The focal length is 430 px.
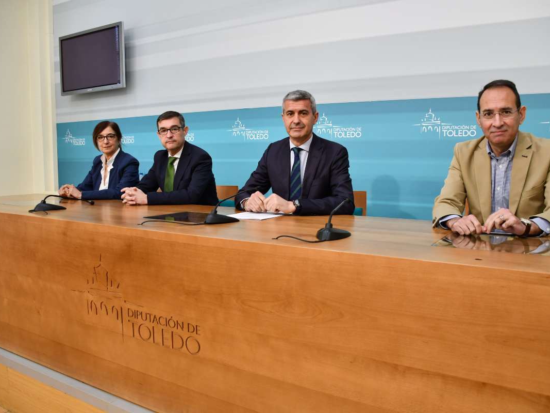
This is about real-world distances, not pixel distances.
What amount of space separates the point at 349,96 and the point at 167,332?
264cm

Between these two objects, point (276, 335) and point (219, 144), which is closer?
point (276, 335)

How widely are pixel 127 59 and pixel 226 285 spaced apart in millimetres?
4219

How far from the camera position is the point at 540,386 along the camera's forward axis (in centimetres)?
80

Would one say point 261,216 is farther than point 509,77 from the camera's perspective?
No

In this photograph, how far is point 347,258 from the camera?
3.26 feet

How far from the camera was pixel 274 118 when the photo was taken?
383 cm

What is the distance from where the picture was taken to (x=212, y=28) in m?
4.08

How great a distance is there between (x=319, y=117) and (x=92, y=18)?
124 inches

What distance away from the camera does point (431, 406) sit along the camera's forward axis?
900 millimetres

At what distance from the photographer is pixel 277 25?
3.71 metres

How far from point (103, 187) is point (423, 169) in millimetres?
2355

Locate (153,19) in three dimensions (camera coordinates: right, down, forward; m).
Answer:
(-1.26, -1.93, 4.45)

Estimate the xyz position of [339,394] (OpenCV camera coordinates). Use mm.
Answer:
(154, 447, 1013)

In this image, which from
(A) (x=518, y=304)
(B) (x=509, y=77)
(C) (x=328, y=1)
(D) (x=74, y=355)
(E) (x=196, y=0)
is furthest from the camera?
(E) (x=196, y=0)

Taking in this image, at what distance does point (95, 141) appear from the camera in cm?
308

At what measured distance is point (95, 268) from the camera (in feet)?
4.90

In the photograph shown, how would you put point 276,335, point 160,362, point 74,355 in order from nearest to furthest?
point 276,335 < point 160,362 < point 74,355

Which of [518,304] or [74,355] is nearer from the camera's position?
[518,304]

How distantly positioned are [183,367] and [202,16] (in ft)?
12.1

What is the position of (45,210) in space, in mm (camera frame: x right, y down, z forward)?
(-1001, 17, 1895)

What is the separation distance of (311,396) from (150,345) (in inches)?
22.3

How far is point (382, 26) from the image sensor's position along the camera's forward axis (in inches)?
127
